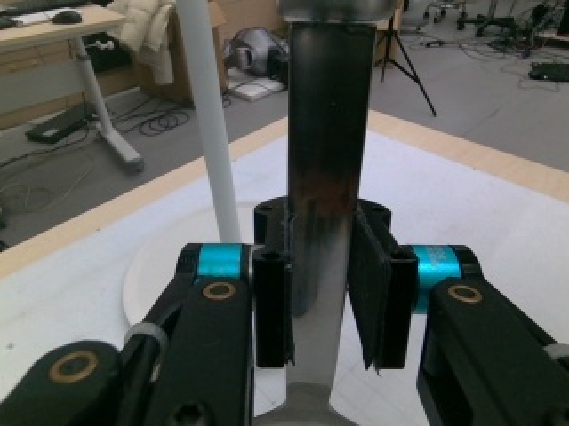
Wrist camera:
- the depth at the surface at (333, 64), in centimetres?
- ~6.6 cm
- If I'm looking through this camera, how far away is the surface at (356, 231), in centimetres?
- ~8.4 cm
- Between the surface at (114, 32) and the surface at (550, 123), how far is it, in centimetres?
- ~223.2 cm
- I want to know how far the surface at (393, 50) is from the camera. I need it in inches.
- ~101.2 in
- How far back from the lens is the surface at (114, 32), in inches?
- ~74.7 in
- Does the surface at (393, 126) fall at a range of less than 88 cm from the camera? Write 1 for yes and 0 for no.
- 1
